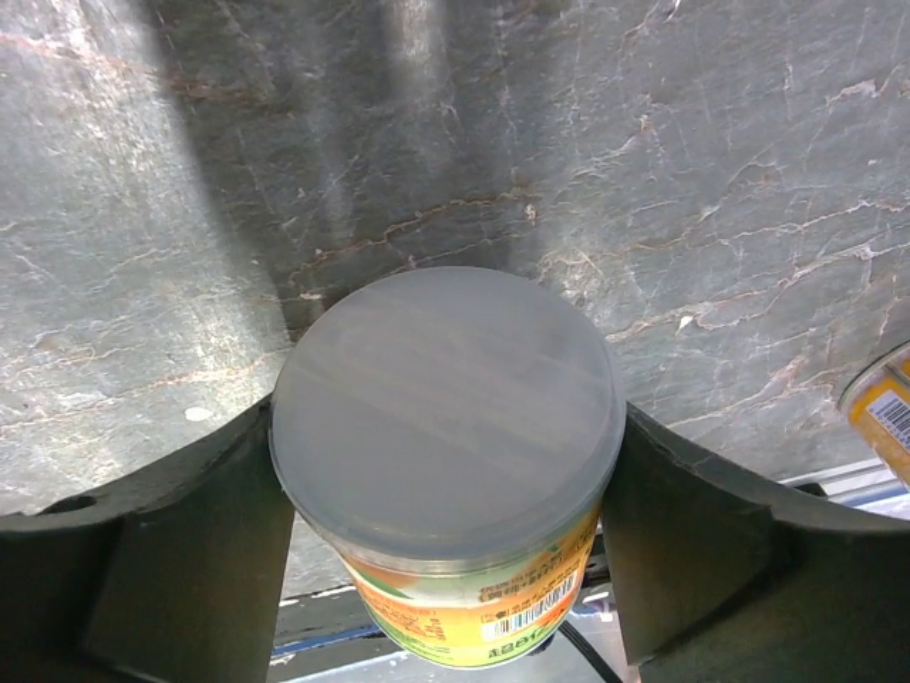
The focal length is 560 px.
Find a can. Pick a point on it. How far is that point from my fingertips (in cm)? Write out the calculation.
Where the fingertips would meet: pixel (448, 406), depth ~ 14.9 cm
Can: pixel (450, 406), depth ~ 11.2 cm
Ahead = object depth - fingertip depth = 11.2 - 14.9 = -3.7 cm
Right of the fingertips ~ 0.1 cm
Down from the fingertips ~ -0.4 cm
Straight-line distance = sqrt(ahead**2 + right**2 + down**2) = sqrt((-3.7)**2 + 0.1**2 + (-0.4)**2) = 3.7 cm
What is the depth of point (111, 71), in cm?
9.6
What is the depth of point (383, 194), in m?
0.126
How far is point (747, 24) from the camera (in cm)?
11.7
